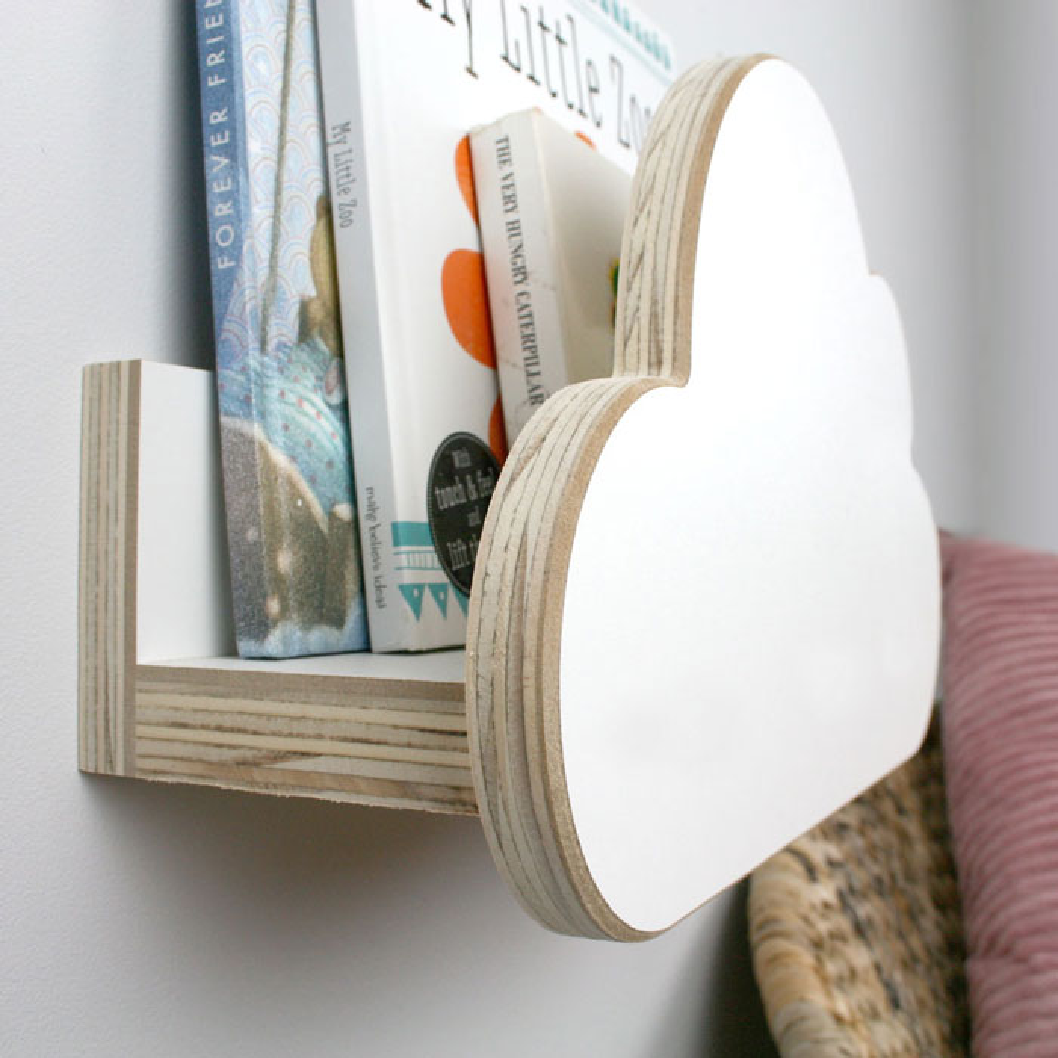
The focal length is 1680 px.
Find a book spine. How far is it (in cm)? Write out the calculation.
Position in the image: (519, 268)
Endpoints: (507, 120), (513, 443)
Size in the image = √((513 − 507)² + (443 − 120)²) = 323 px
Real size ≈ 7.3 cm
Distance from the camera = focal length × real size ÷ size in the image = 1680 × 7.3 ÷ 323 = 38.0 cm
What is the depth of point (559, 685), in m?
0.274
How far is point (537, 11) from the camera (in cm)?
42.9
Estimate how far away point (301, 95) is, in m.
0.344
